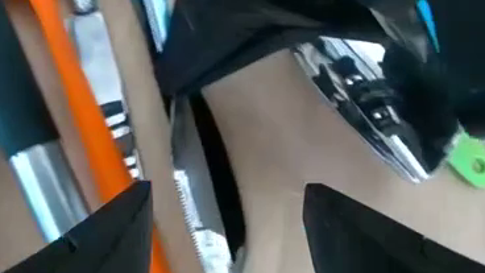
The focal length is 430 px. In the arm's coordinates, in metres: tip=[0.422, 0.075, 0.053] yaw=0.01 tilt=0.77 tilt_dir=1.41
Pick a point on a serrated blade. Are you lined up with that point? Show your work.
Serrated blade: pixel (198, 230)
Where the gripper would land if lowered straight down: (195, 238)
Gap right in the picture ≈ 0.001 m
Gap up in the picture ≈ 0.003 m
Picture right, in the arm's axes = (cos(yaw), sin(yaw)) = (cos(0.01), sin(0.01)) = (1.000, 0.010)
Picture up, in the arm's axes = (-sin(yaw), cos(yaw)) = (-0.010, 1.000)
Move = gap right × picture right + gap up × picture up = 0.001 × (1.000, 0.010) + 0.003 × (-0.010, 1.000) = (0.001, 0.003) m
Target = tip + move = (0.422, 0.075) + (0.001, 0.003) = (0.423, 0.078) m
Length of the move = √(0.001² + 0.003²) = 0.003 m
Lined up (within 0.02 m)? 0.003 < 0.02, so yes
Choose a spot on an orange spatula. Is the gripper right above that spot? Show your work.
Orange spatula: pixel (58, 40)
Where the gripper would land if lowered straight down: (195, 238)
Gap right in the picture ≈ -0.061 m
Gap up in the picture ≈ 0.083 m
Picture right, in the arm's axes = (cos(yaw), sin(yaw)) = (cos(0.01), sin(0.01)) = (1.000, 0.010)
Picture up, in the arm's axes = (-sin(yaw), cos(yaw)) = (-0.010, 1.000)
Move = gap right × picture right + gap up × picture up = -0.061 × (1.000, 0.010) + 0.083 × (-0.010, 1.000) = (-0.062, 0.082) m
Target = tip + move = (0.422, 0.075) + (-0.062, 0.082) = (0.360, 0.157) m
Length of the move = √((-0.062)² + 0.082²) = 0.103 m
Lined up (within 0.02 m)? 0.103 ≥ 0.02, so no
